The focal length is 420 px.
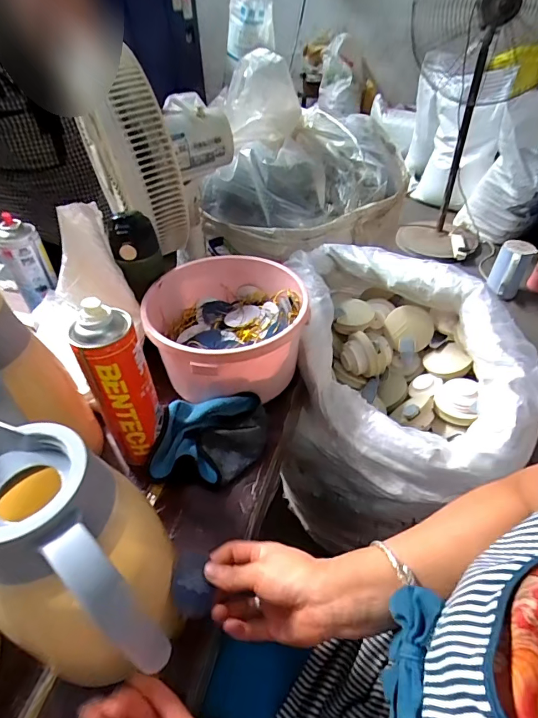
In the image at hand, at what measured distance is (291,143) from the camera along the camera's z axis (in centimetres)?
102.0

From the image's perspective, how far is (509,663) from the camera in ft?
0.664

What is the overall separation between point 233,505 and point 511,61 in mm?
2478

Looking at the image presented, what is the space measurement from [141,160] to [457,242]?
1922 millimetres

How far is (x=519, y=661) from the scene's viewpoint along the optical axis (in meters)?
0.200

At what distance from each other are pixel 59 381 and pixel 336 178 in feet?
2.519

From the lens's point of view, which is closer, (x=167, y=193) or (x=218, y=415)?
(x=218, y=415)

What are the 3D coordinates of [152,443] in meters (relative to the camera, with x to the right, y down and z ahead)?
(-0.144, 0.104, 0.517)

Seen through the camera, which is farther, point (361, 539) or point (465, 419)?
point (361, 539)

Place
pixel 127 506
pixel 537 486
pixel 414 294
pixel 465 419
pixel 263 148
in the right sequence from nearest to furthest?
pixel 127 506 < pixel 537 486 < pixel 465 419 < pixel 414 294 < pixel 263 148

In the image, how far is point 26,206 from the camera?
1165 mm

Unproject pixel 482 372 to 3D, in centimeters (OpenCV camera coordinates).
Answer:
(31.0, 1.9, 60.9)

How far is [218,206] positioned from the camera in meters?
0.971

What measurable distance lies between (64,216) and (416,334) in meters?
0.604

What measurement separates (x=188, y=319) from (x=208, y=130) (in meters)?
0.383

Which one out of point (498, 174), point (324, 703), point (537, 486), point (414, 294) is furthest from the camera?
point (498, 174)

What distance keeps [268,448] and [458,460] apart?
23.7 cm

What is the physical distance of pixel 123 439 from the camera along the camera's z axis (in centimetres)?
49.8

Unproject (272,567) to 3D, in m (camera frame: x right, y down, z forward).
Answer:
(0.003, 0.184, 0.371)

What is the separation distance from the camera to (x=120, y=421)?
47.5 centimetres

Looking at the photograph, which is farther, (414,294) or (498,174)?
(498,174)

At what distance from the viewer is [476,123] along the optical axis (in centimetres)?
203.6

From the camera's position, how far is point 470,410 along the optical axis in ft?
2.158
